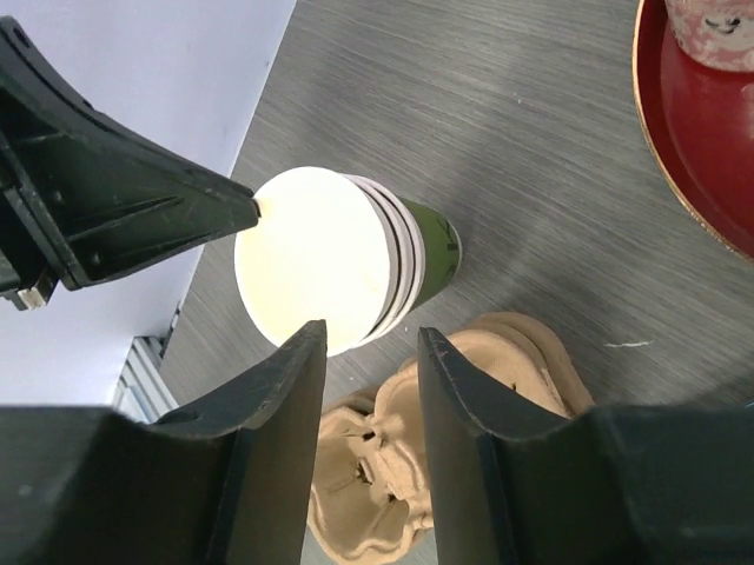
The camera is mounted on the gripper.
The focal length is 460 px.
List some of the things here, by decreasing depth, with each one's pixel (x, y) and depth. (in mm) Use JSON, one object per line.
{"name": "brown cardboard cup carrier", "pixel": [370, 504], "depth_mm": 338}
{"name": "green paper cup", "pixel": [441, 244], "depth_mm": 279}
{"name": "red tray", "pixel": [696, 120], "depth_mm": 249}
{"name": "green paper cup", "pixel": [322, 247], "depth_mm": 211}
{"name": "green paper cup", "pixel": [403, 241], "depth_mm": 209}

